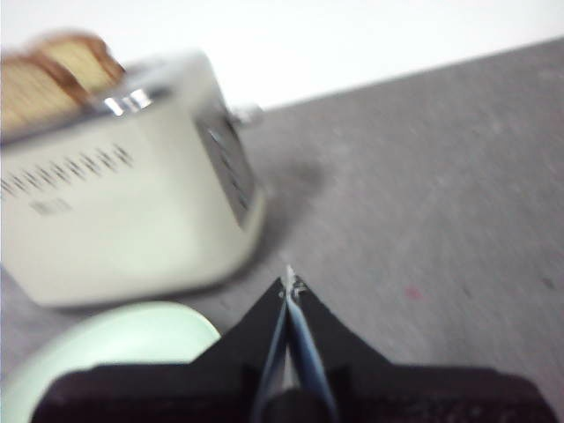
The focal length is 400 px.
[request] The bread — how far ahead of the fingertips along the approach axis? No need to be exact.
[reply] 10 inches
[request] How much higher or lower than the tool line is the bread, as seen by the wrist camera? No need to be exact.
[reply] 3 inches up
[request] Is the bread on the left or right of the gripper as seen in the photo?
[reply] left
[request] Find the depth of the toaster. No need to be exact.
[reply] 12 inches
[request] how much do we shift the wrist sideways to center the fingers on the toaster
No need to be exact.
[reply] 5 inches left
